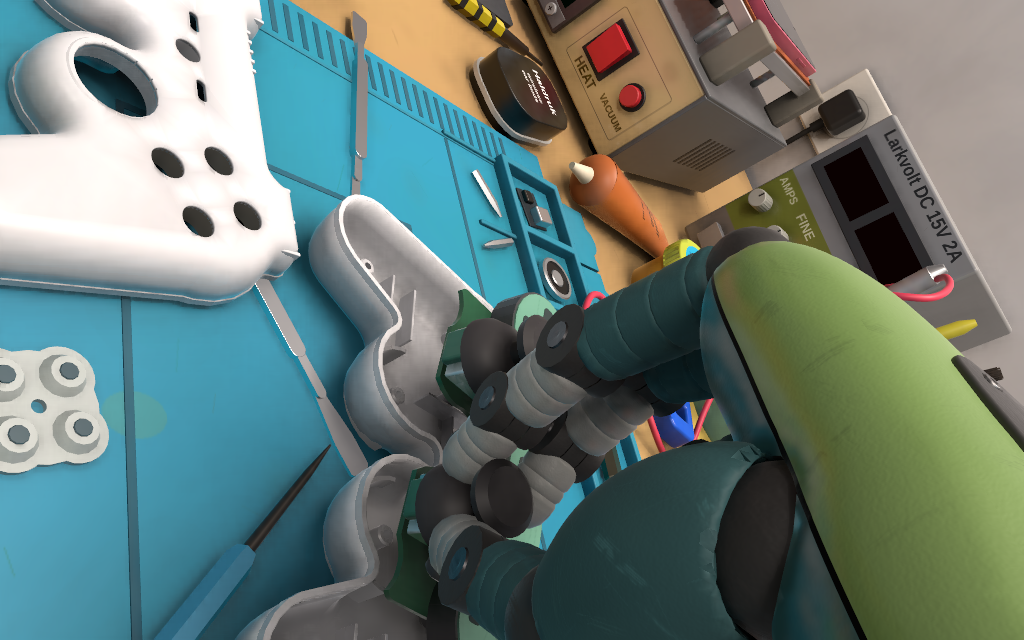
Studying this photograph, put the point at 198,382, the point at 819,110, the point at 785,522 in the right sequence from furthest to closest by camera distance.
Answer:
the point at 819,110 → the point at 198,382 → the point at 785,522

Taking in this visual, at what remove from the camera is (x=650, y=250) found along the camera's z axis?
50.3 centimetres

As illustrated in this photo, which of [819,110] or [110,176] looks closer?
[110,176]

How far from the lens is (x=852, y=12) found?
91.3cm

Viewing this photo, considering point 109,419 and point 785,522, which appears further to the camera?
point 109,419

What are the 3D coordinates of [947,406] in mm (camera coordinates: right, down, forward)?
(50, 10, 92)

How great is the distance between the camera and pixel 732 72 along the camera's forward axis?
1.585ft

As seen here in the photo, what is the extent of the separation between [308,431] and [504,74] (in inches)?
9.78

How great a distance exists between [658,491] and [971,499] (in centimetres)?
3.5

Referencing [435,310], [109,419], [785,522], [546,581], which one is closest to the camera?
[785,522]

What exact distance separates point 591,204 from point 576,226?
0.021 meters

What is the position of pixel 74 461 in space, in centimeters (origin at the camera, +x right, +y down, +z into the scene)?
(-9.0, 2.9, 16.4)

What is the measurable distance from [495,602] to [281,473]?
0.088 m

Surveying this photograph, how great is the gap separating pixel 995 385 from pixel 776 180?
49.3 centimetres

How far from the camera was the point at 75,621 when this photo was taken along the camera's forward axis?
15.3 cm

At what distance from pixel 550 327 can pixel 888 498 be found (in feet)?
0.333

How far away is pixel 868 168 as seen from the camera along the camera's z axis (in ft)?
1.731

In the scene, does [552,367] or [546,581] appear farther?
[552,367]

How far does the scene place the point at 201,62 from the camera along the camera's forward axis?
0.740 ft

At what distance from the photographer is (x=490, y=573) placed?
146 mm

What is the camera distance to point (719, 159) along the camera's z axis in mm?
608

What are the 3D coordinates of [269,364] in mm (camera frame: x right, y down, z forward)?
(-67, 12, 220)

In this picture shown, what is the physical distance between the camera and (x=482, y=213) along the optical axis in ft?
1.175
